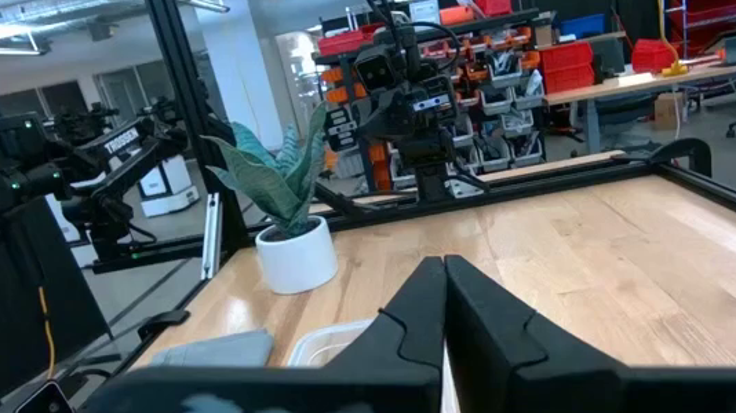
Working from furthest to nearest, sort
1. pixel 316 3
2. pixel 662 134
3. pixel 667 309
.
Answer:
pixel 316 3
pixel 662 134
pixel 667 309

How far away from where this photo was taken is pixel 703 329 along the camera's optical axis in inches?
13.60

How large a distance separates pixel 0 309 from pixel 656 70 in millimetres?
3401

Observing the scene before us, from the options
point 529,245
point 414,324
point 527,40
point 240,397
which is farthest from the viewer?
point 527,40

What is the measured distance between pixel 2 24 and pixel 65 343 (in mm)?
3585

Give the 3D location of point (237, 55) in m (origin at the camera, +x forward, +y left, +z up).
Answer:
(4.836, 1.388, 1.620)

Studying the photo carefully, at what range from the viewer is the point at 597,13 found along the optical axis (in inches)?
131.63

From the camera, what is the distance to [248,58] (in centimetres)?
483.3

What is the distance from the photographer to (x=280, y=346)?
47.7cm

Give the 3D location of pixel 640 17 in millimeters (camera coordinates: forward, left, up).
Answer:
(3281, -2120, 1476)

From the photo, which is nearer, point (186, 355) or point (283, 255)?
point (186, 355)

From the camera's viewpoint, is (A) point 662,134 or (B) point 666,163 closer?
(B) point 666,163

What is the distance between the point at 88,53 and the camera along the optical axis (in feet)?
15.32

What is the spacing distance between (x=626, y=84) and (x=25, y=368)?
10.522 ft

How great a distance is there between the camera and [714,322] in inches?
13.72

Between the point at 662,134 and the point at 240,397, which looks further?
the point at 662,134

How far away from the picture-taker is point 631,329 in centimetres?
36.8

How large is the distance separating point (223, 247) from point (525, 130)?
1.76 meters

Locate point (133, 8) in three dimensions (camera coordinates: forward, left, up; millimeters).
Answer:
(4503, 2318, 1960)

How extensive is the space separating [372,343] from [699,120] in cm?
431.4

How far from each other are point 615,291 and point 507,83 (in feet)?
6.09

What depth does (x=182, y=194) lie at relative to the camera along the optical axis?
4.26m

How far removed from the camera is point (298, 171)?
547 millimetres
